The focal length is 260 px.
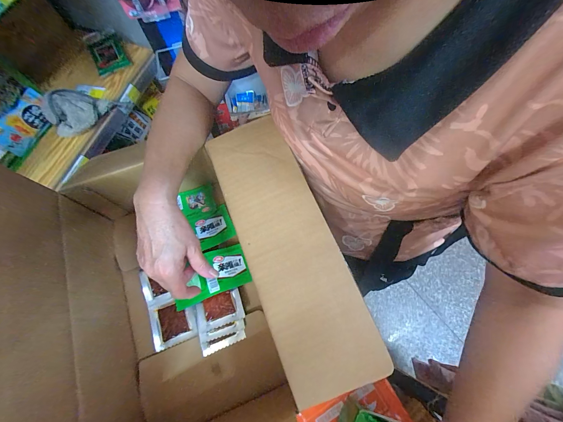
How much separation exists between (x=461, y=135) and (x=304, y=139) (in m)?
0.144

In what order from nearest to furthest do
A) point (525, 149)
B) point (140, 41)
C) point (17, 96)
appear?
point (525, 149) < point (17, 96) < point (140, 41)

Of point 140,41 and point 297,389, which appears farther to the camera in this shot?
point 140,41

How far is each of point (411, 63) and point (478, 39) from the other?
3.7 centimetres

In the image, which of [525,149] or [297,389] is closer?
[525,149]

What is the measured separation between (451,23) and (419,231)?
26.9 cm

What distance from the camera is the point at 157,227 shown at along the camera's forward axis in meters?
0.303

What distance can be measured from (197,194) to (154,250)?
0.611 ft

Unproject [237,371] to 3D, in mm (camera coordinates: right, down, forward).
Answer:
(-65, 237, 378)

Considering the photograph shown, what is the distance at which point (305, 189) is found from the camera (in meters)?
0.332

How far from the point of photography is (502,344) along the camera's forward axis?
0.858ft

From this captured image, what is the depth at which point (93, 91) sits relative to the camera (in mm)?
687

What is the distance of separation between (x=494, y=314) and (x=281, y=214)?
0.852 ft

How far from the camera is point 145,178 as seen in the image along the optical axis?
1.049 feet

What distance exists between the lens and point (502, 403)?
24.9 centimetres

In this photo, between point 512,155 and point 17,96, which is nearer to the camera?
point 512,155

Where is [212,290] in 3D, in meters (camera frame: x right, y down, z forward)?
(-0.105, 0.122, 0.392)

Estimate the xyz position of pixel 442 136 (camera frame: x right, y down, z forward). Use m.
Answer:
(0.112, -0.052, 0.178)

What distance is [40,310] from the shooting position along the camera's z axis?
265 mm

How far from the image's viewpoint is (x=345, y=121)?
0.255m

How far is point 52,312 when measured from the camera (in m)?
0.281

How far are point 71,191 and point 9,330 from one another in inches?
7.55

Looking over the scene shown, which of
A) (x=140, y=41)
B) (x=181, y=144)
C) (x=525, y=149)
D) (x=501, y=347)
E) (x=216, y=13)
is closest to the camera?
(x=525, y=149)
